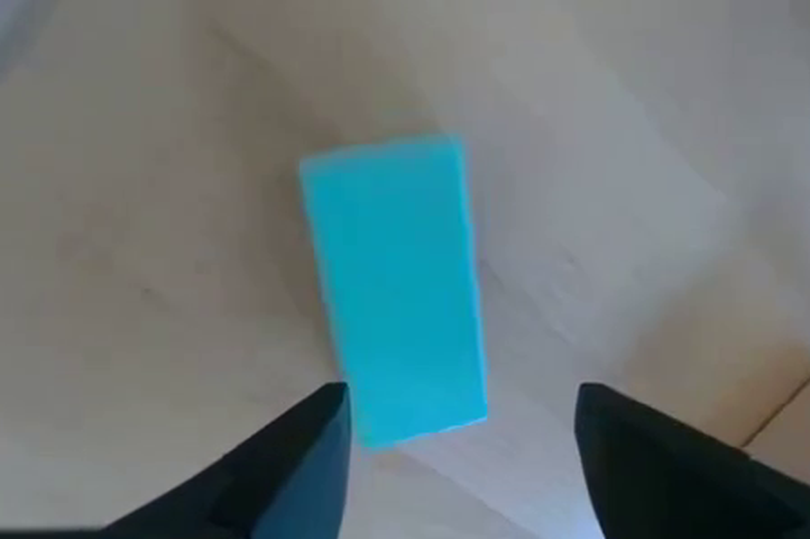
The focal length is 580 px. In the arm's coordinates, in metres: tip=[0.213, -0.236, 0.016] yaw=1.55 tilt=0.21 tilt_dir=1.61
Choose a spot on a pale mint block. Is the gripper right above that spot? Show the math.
Pale mint block: at (392, 287)
Where the gripper would land: (422, 373)
Error right in the image ≈ -0.006 m
Error up in the image ≈ 0.021 m
Image right, in the arm's axes = (cos(yaw), sin(yaw)) = (cos(1.55), sin(1.55)) = (0.021, 1.000)
Image up, in the arm's axes = (-sin(yaw), cos(yaw)) = (-1.000, 0.021)
Move = error right × image right + error up × image up = -0.006 × (0.021, 1.000) + 0.021 × (-1.000, 0.021) = (-0.021, -0.006) m
New position = tip + move = (0.213, -0.236) + (-0.021, -0.006) = (0.192, -0.242) m
Distance to move = √((-0.021)² + (-0.006)²) = 0.022 m
Lined up (within 0.02 m)? 0.022 ≥ 0.02, so no
